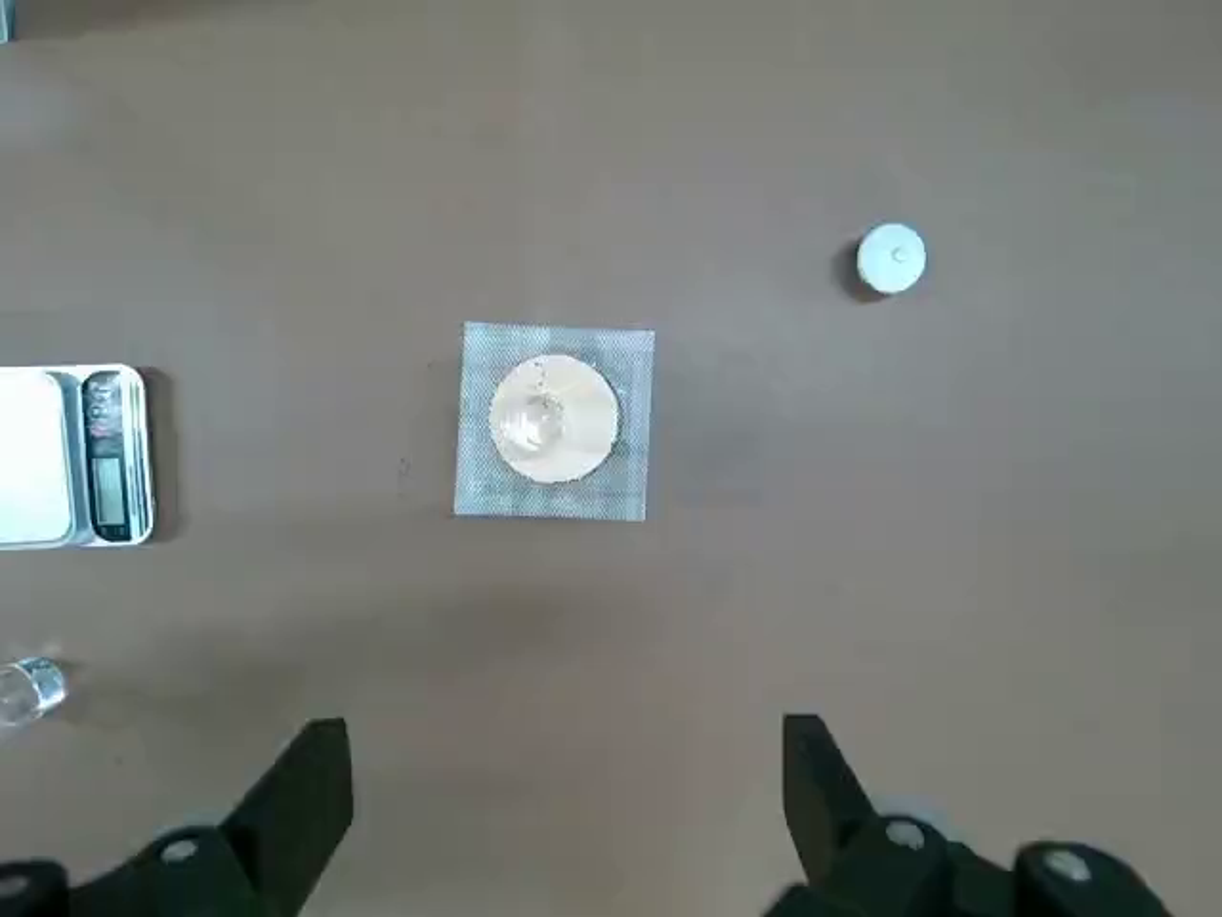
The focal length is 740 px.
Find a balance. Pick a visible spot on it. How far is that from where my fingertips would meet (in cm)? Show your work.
Where the fingertips would meet: at (572, 720), depth ≈ 15.6 cm
Balance: at (67, 459), depth ≈ 58.5 cm
Ahead = object depth − fingertip depth = 58.5 − 15.6 = 42.9 cm
Right of the fingertips ≈ -42.7 cm
Down from the fingertips ≈ -5.6 cm
Total distance = √(ahead² + right² + down²) = √(42.9² + (-42.7)² + (-5.6)²) = 60.8 cm
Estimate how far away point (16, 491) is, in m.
0.587
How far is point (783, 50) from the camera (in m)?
0.581
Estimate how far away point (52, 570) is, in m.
0.627
